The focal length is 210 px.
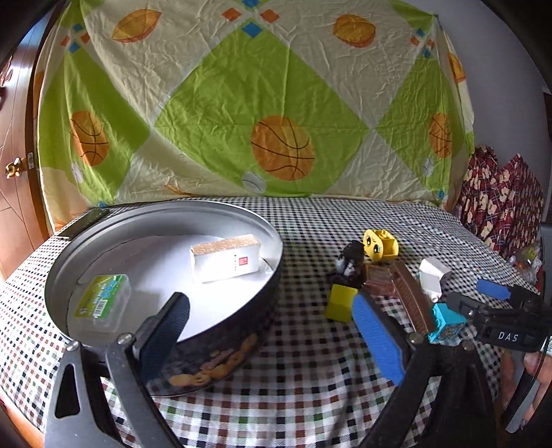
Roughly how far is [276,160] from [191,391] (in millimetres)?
471

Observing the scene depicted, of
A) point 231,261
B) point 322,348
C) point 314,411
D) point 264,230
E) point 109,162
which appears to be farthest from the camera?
point 109,162

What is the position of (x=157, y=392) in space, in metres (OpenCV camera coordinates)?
(-0.082, 0.115, 0.106)

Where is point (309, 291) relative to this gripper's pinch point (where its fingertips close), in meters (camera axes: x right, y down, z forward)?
(0.048, 0.031, 0.110)

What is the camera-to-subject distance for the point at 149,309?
0.19 meters

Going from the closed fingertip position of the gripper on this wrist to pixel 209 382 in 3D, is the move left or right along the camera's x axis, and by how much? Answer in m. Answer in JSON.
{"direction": "left", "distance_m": 0.046}

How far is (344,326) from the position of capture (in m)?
0.19

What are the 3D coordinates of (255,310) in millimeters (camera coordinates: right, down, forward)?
(-10, 53, 141)

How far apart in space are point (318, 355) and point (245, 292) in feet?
0.34

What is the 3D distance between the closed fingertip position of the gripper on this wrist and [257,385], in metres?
0.08

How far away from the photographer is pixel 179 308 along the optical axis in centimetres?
9.4

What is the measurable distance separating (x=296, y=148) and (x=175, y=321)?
466mm

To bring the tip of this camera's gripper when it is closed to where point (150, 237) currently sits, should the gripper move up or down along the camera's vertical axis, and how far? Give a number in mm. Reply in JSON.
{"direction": "up", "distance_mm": 31}

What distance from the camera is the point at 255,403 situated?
12.1 cm

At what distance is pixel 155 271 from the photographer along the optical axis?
246 mm

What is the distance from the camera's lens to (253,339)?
15.2cm

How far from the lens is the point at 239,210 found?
28.7 cm

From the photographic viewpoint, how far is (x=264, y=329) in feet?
0.55

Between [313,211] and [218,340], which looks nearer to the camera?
[218,340]

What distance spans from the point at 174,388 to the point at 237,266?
0.15m

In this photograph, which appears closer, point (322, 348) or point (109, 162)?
point (322, 348)

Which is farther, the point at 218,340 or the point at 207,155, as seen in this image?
the point at 207,155

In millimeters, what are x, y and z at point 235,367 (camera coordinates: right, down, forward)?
(-27, 103, 141)

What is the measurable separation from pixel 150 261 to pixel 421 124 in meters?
0.77

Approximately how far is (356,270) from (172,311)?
20.0 centimetres

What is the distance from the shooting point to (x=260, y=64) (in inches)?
14.09

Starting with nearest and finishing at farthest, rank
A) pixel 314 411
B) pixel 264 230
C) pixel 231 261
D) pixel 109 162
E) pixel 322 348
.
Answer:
pixel 314 411 < pixel 322 348 < pixel 231 261 < pixel 264 230 < pixel 109 162
